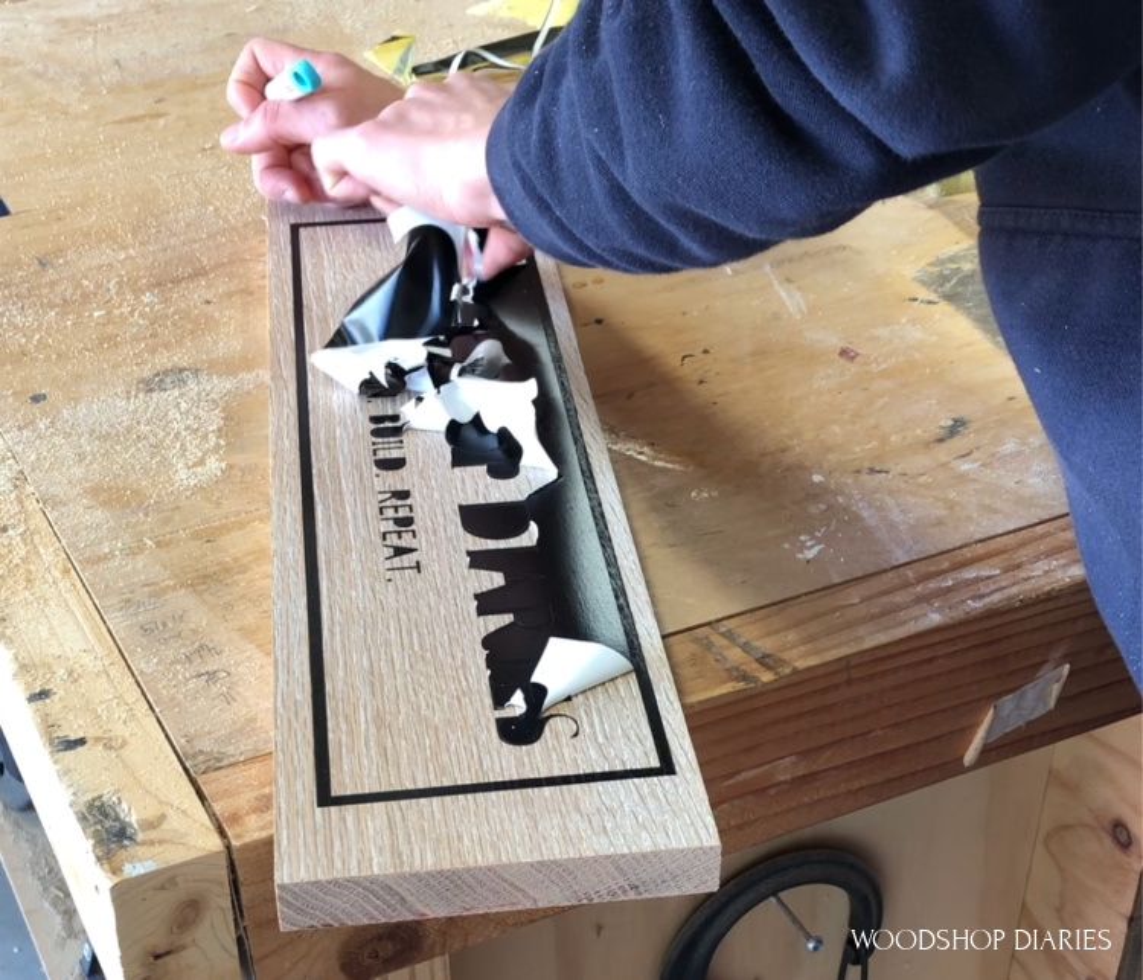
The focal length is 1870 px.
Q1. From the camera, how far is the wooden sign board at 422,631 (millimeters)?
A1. 747 mm

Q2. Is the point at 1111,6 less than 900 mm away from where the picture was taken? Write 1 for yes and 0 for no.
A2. 1

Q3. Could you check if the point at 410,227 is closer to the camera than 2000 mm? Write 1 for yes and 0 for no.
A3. 1

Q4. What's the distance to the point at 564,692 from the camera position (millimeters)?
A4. 729 mm

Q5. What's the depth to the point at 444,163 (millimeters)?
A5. 887 mm

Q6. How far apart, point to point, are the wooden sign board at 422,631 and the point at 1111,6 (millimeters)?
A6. 346 mm

